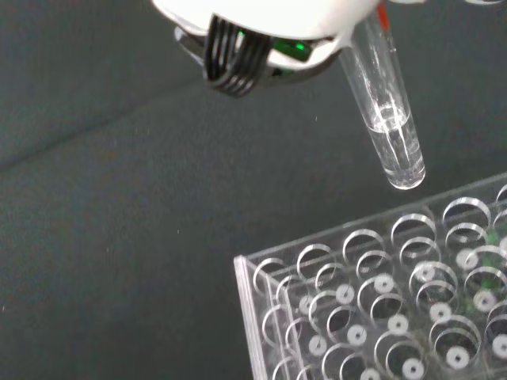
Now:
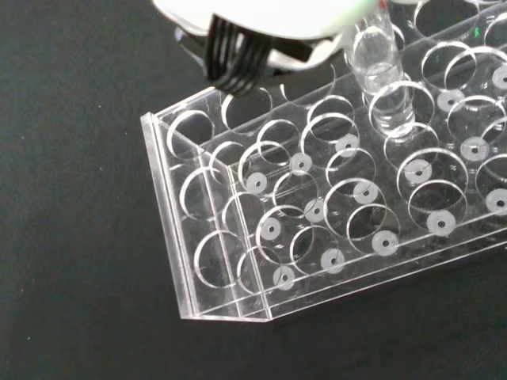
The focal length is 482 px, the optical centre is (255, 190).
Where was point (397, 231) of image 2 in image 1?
[422, 360]
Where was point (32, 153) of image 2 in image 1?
[116, 257]
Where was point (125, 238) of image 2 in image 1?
[193, 340]
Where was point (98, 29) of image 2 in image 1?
[180, 160]
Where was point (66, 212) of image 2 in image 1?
[143, 311]
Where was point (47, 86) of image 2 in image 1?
[133, 202]
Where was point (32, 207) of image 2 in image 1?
[114, 303]
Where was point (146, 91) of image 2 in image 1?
[217, 216]
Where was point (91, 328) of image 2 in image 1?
out of view
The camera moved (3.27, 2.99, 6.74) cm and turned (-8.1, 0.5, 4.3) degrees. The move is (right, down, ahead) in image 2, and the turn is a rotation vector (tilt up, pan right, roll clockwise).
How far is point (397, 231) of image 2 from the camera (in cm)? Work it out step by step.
Same point in image 1: (422, 360)
Lens distortion: small
With the camera's turn undone = (422, 360) rotated by (8.1, -0.5, -4.3) degrees = (421, 274)
Disparity in y = 274 - 231 = 43 px
Pixels from centre = 274 - 190 = 84 px
Depth = (focal length * move down - pixels from centre * move ahead) / disparity = (482 * 2.99 - 84 * 6.74) / 43 = (1441.18 - 566.16) / 43 = 875.02 / 43 = 20.3 cm
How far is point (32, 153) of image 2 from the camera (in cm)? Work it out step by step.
Same point in image 1: (116, 257)
Lens distortion: small
With the camera's turn undone = (116, 257) rotated by (8.1, -0.5, -4.3) degrees = (116, 199)
Disparity in x = 116 - 32 = 84 px
Pixels from centre = 116 - 255 = -139 px
Depth = (focal length * move right - pixels from centre * move ahead) / disparity = (482 * 3.27 - (-139) * 6.74) / 84 = (1576.14 - (-936.86)) / 84 = 2513 / 84 = 29.9 cm
